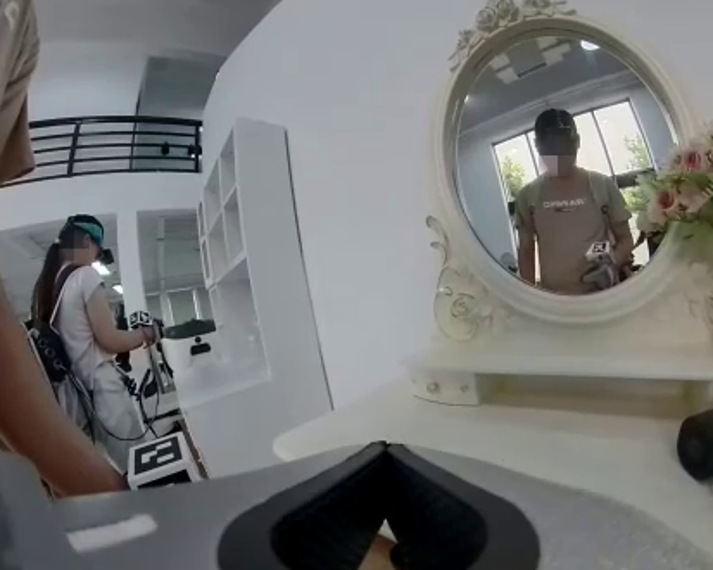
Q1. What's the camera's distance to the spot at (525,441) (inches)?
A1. about 11 in

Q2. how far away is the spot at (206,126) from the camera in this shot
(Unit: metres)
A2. about 2.59 m

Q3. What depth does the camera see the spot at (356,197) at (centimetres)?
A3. about 83 cm

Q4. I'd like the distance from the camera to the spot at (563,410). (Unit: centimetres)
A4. about 33 cm

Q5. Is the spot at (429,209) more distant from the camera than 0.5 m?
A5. yes

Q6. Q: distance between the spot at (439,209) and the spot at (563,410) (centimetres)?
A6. about 48 cm

